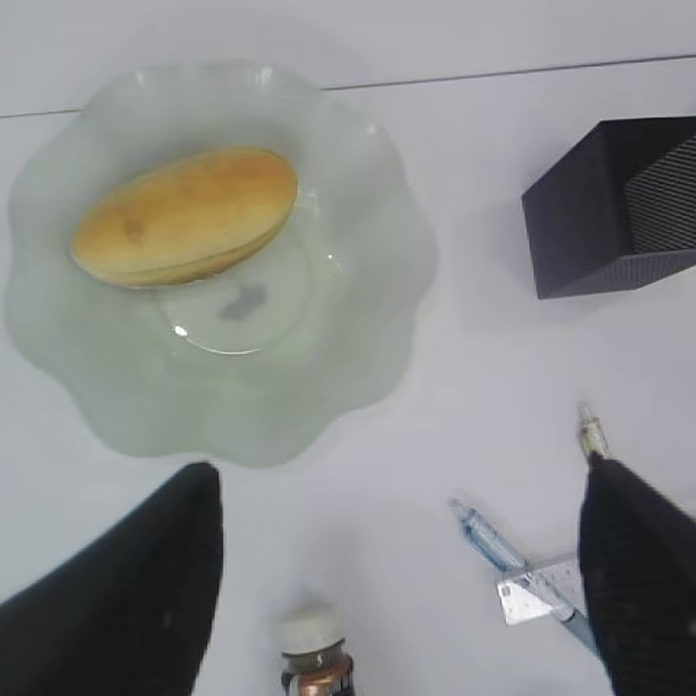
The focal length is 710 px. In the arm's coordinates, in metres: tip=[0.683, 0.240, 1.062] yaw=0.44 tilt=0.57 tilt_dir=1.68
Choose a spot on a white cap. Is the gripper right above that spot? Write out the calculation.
White cap: at (309, 630)
Spot straight below the gripper: (293, 465)
Offset right in the image ≈ 0.012 m
Offset up in the image ≈ -0.082 m
Image right, in the arm's axes = (cos(yaw), sin(yaw)) = (cos(0.44), sin(0.44)) = (0.905, 0.426)
Image up, in the arm's axes = (-sin(yaw), cos(yaw)) = (-0.426, 0.905)
Move = offset right · image right + offset up · image up = 0.012 · (0.905, 0.426) + (-0.082) · (-0.426, 0.905) = (0.046, -0.069) m
New position = tip + move = (0.683, 0.240) + (0.046, -0.069) = (0.729, 0.171) m
Length of the move = √(0.046² + (-0.069)²) = 0.083 m
Lined up (within 0.02 m)? 0.083 ≥ 0.02, so no
